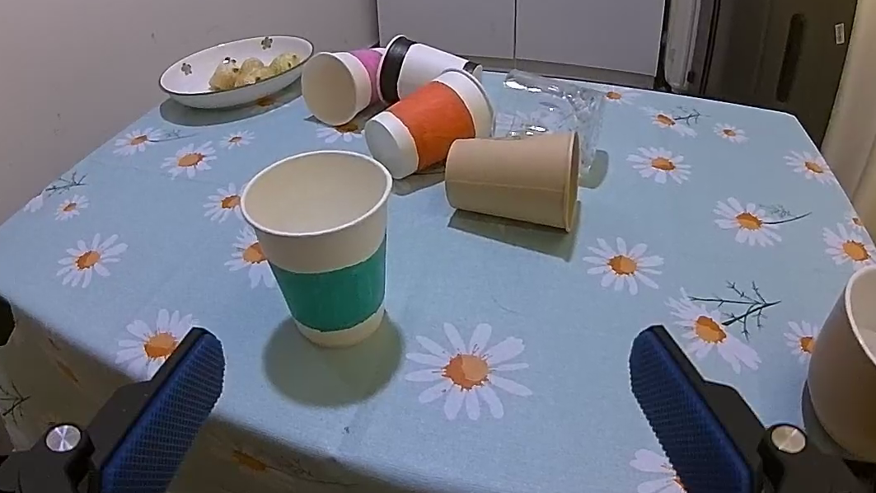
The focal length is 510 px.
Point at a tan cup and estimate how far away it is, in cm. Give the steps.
Pixel: (500, 177)
Edge pixels: (445, 182), (576, 182)
Size in pixels = 576 - 445 = 131 px
True size: about 9.0 cm
Depth = focal length * true size / size in pixels = 510 * 9.0 / 131 = 35.0 cm
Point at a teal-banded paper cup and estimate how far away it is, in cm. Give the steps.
Pixel: (316, 210)
Edge pixels: (307, 337), (319, 151)
Size in pixels = sqrt((319 - 307)^2 + (337 - 151)^2) = 186 px
True size: about 10.4 cm
Depth = focal length * true size / size in pixels = 510 * 10.4 / 186 = 28.5 cm
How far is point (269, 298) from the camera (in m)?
0.308
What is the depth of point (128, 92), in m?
0.819
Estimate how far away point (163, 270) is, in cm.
33.0
